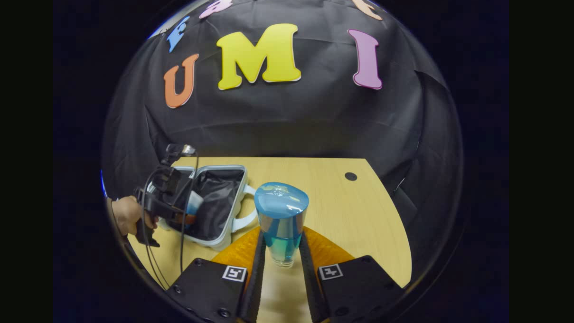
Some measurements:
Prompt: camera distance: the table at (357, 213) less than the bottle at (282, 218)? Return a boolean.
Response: false

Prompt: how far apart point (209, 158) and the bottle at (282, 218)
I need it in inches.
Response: 29.4

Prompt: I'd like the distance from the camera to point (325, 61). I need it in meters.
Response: 0.430

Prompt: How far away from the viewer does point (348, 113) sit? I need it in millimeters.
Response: 559

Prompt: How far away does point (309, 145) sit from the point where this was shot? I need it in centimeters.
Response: 66.3

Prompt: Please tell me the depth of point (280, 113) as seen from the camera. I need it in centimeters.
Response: 58.1

